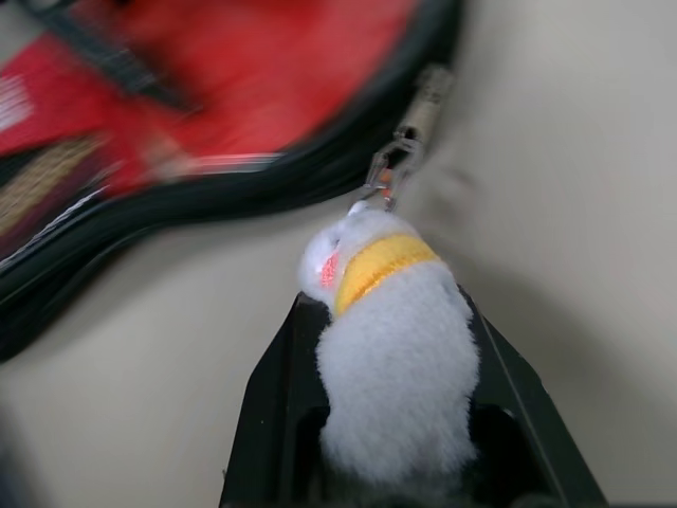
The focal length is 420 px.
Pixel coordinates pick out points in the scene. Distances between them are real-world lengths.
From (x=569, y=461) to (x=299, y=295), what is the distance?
5.2 centimetres

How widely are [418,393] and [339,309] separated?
2.0 centimetres

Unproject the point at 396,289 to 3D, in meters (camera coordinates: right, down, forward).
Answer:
(0.010, 0.006, 0.065)

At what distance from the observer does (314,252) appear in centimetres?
8.6

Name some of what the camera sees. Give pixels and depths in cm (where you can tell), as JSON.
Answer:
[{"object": "little metal clasp", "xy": [407, 143]}, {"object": "small white plush charm", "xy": [392, 348], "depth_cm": 6.0}]

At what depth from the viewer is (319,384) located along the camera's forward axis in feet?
0.200

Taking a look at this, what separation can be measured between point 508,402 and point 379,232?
0.114 feet

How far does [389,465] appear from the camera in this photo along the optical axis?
55 mm

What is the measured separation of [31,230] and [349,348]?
0.451ft

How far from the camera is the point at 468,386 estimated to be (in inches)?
2.36

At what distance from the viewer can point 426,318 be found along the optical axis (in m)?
0.062

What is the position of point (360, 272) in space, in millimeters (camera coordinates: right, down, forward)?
(5, 3, 70)

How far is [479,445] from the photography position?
0.200 feet

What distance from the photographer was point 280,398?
61mm

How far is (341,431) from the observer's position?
0.187 feet
